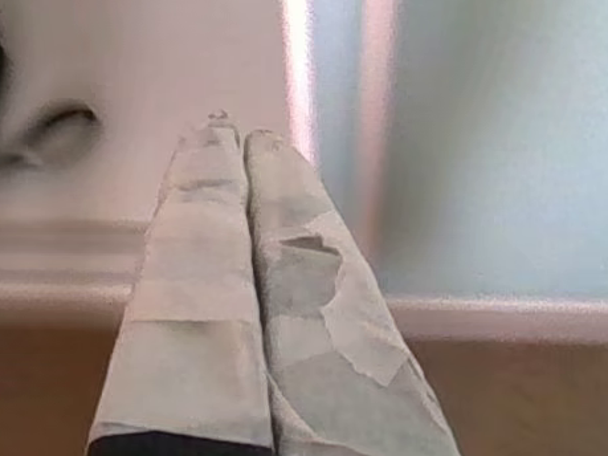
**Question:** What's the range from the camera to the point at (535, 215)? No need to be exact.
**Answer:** 0.80 meters.

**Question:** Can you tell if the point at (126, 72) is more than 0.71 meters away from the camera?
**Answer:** Yes.

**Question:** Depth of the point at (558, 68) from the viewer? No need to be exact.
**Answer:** 0.62 meters.

